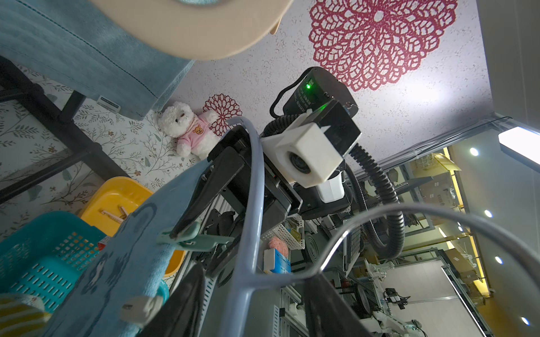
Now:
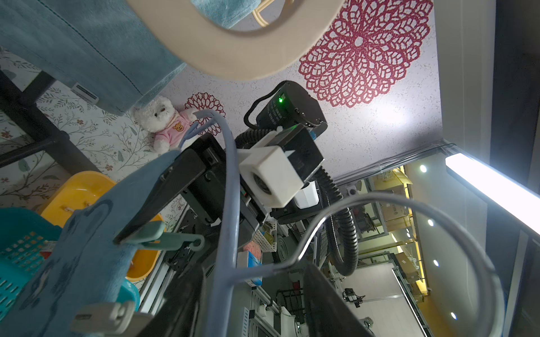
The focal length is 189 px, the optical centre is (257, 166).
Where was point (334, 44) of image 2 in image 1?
[350, 24]
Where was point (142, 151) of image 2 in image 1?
[166, 155]
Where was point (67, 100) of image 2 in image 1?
[99, 115]
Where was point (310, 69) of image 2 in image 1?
[326, 55]
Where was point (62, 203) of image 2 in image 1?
[99, 207]
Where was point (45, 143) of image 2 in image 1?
[82, 154]
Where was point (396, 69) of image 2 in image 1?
[427, 40]
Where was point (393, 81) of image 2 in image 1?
[424, 53]
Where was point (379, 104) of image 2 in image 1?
[409, 82]
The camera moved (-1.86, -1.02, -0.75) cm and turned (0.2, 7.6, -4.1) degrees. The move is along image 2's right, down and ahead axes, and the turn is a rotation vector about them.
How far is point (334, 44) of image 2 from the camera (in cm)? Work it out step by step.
In image 1: (350, 24)
Lens distortion: small, but non-square pixels can throw off triangulation
Depth ≈ 61.7 cm
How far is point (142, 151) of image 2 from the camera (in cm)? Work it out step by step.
In image 1: (166, 155)
Lens distortion: small
Without the rotation = (166, 155) rotated by (-0.2, -7.6, 4.1) degrees = (134, 147)
Parallax in x = 134 − 142 = -8 px, too small to triangulate
Depth ≈ 61.0 cm
